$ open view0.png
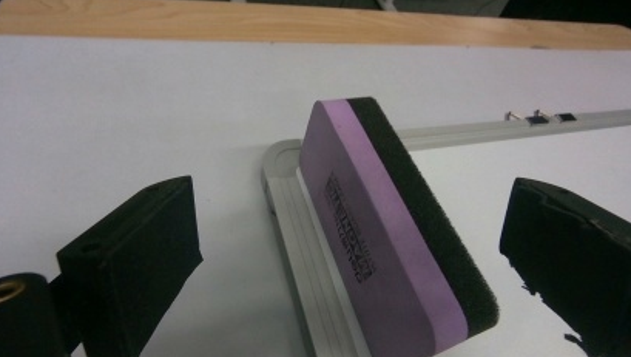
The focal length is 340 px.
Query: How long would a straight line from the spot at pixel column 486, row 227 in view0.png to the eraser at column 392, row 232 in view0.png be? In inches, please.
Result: 4.1
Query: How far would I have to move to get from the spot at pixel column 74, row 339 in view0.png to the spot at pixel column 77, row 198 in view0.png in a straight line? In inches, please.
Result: 4.9
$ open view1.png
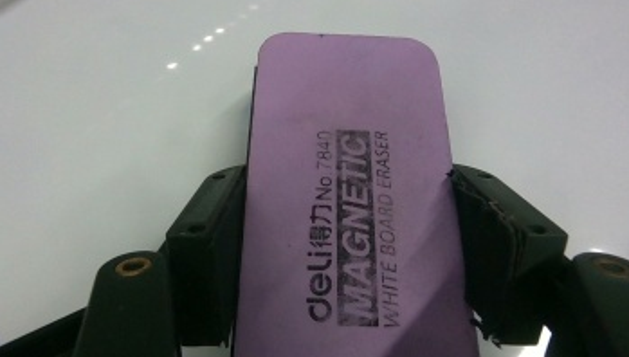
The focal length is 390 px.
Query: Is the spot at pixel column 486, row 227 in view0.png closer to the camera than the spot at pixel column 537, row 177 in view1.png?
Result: no
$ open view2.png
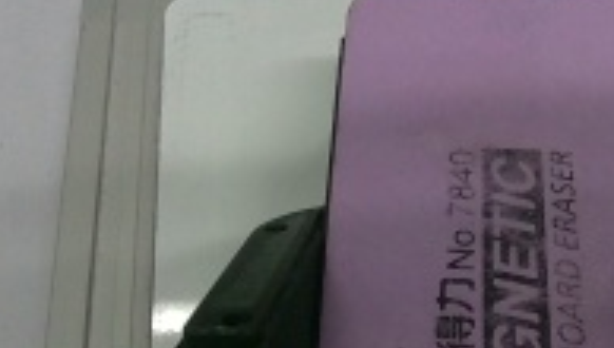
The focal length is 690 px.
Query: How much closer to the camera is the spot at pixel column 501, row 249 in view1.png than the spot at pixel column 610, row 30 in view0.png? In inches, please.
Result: 17.1
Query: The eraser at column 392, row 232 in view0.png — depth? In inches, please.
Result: 4.5
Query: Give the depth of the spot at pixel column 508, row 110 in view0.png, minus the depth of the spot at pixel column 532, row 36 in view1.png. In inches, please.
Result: 5.2
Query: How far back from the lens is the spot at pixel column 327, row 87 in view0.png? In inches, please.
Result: 9.8
